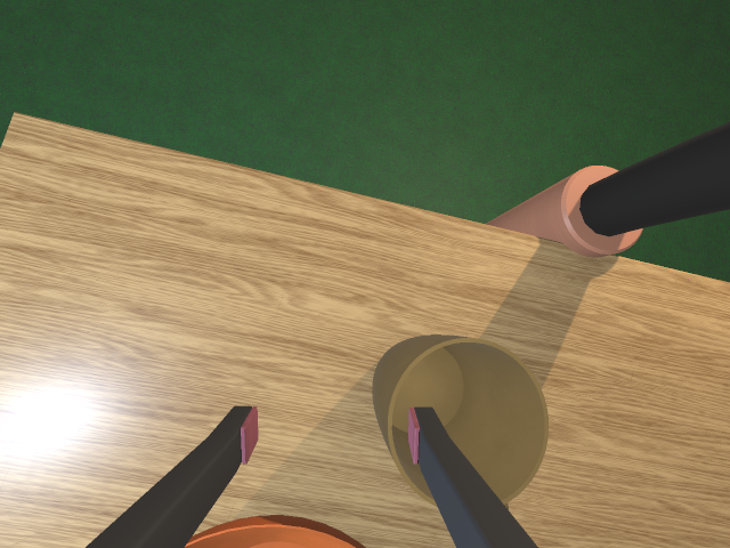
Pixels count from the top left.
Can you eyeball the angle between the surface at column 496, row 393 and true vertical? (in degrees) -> 3
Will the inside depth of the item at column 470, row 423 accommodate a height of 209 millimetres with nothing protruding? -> no
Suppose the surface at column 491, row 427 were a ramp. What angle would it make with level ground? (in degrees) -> 87
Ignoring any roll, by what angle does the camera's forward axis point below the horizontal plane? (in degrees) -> 80
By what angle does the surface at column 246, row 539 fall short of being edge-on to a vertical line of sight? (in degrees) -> 46
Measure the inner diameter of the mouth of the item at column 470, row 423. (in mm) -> 94
